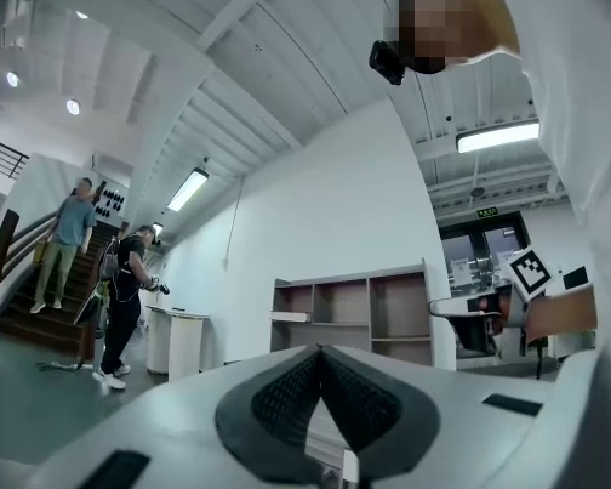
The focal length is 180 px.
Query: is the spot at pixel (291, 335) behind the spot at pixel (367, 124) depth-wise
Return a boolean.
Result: false
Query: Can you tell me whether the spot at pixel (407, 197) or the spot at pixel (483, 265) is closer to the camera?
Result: the spot at pixel (407, 197)
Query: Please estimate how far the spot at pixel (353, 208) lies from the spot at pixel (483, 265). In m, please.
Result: approximately 2.8 m
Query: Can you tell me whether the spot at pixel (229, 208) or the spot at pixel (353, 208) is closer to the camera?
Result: the spot at pixel (353, 208)
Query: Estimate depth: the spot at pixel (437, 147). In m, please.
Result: approximately 1.5 m
